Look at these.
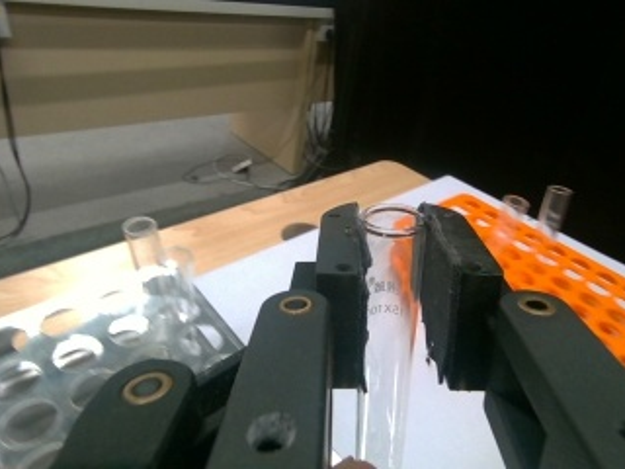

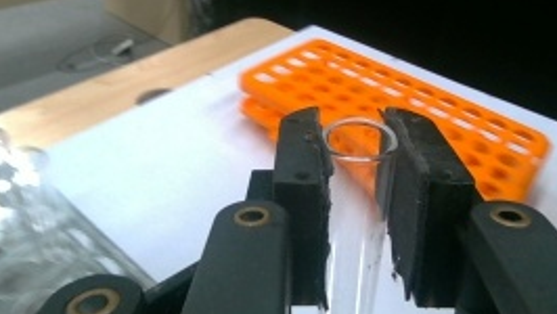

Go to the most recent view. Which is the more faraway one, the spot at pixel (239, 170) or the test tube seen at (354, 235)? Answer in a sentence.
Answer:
The more distant is the spot at pixel (239, 170).
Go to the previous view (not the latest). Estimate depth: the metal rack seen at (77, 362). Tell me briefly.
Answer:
Somewhere near 19 centimeters.
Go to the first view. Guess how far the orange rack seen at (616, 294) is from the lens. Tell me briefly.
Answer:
32 centimeters, roughly.
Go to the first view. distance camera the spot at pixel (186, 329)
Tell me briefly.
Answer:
Maybe 21 centimeters.
